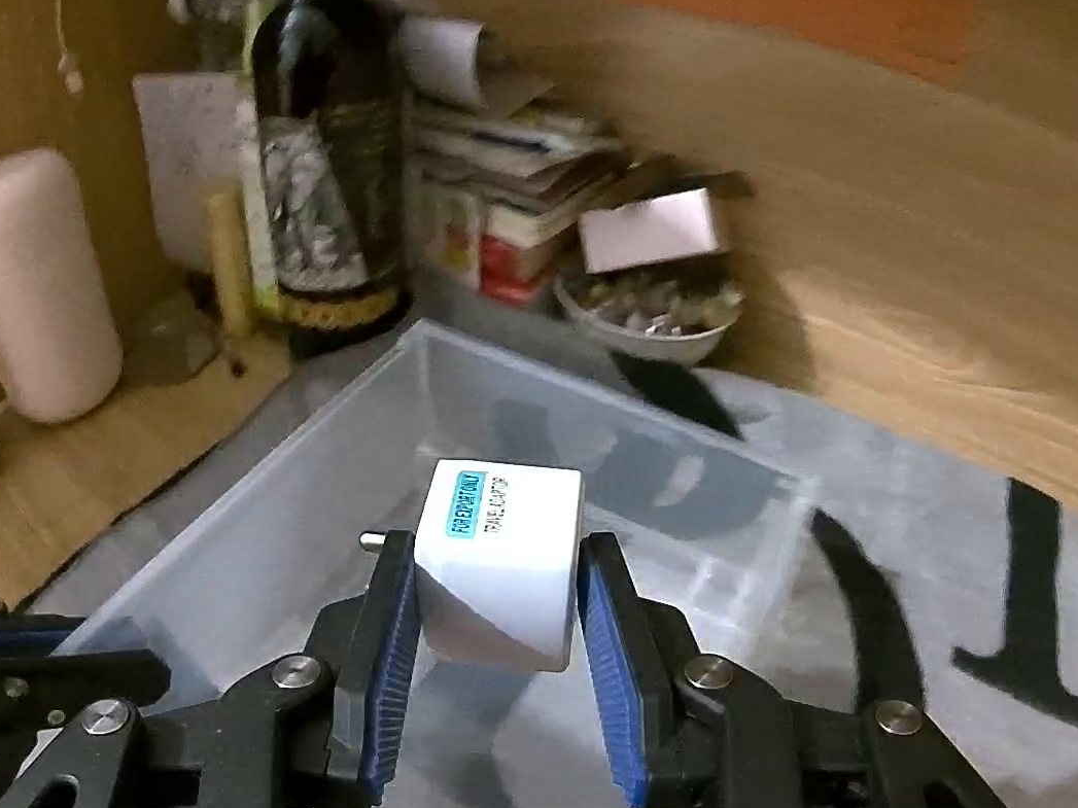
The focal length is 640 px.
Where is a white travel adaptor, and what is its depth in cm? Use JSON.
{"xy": [497, 540], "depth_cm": 11.1}
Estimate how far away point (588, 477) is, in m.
0.246
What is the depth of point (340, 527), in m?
0.234
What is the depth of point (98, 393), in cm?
33.1
